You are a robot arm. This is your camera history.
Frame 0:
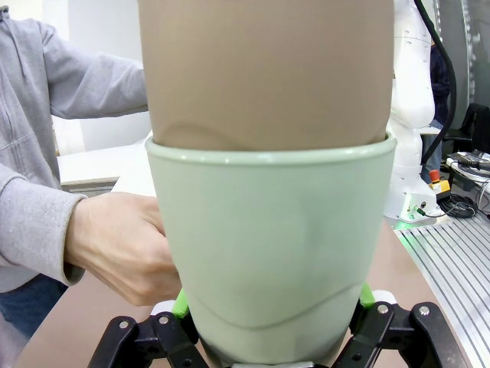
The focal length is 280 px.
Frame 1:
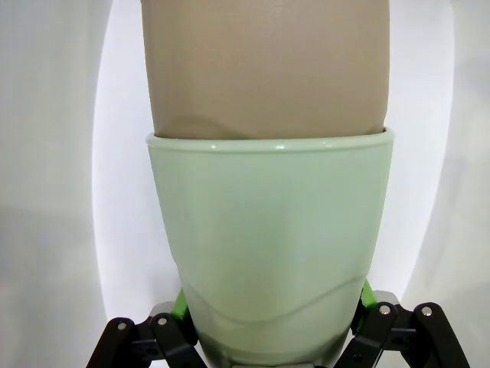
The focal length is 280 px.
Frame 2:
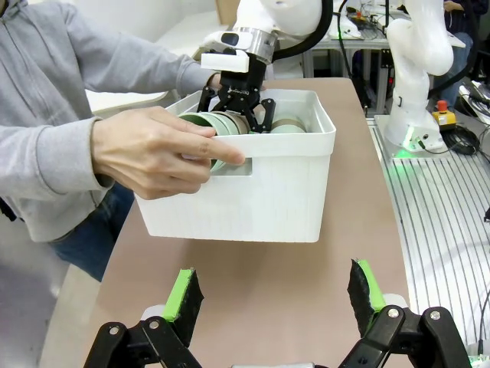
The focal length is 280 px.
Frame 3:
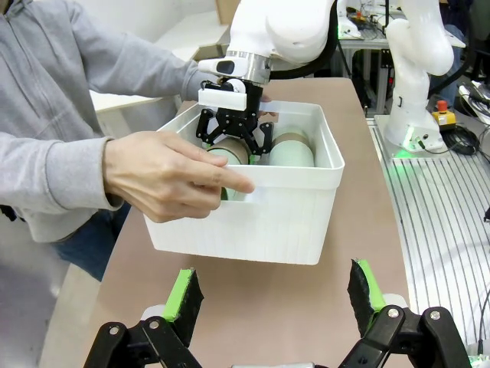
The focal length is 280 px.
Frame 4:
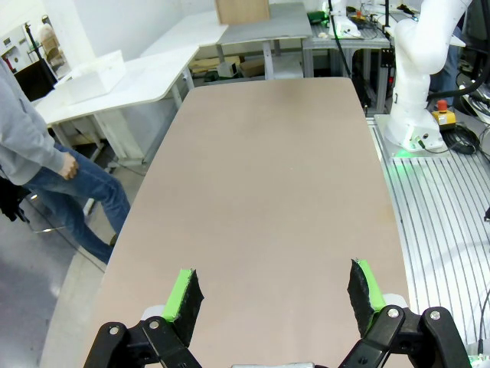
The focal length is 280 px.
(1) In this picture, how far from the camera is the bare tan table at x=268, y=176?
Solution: 64.8 centimeters
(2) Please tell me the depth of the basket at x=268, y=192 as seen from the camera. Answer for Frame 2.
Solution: 34.0 centimeters
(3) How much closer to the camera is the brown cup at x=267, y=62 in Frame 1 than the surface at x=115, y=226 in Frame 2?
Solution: 74.4 centimeters
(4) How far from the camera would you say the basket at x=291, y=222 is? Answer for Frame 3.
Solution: 33.9 centimeters
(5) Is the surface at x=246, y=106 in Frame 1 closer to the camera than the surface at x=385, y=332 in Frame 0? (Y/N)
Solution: Y
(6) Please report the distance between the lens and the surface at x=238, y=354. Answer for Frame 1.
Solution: 8.6 centimeters
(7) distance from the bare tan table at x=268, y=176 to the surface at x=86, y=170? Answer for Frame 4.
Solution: 82.3 centimeters
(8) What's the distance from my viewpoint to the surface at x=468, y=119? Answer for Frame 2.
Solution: 86.1 centimeters
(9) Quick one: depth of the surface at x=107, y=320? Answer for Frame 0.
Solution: 34.3 centimeters
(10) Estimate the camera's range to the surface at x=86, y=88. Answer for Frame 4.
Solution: 118.7 centimeters
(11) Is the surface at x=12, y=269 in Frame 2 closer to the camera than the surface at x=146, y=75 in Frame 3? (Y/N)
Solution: N
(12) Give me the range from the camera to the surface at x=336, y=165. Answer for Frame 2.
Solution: 63.5 centimeters
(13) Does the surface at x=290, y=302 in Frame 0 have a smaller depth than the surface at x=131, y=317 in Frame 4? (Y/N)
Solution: Y
